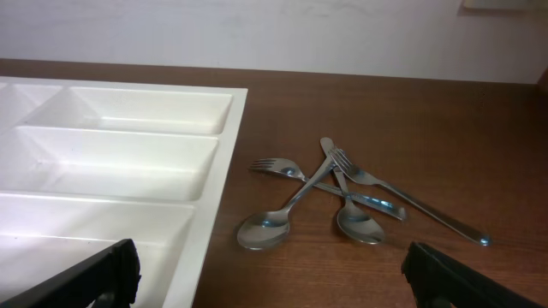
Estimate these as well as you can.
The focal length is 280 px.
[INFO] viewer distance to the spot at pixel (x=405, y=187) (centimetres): 32.7
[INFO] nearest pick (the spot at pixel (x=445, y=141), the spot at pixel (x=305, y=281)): spot at pixel (x=305, y=281)
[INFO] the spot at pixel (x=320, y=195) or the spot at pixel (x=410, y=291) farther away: spot at pixel (x=320, y=195)
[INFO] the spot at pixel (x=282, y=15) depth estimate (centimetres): 53.1
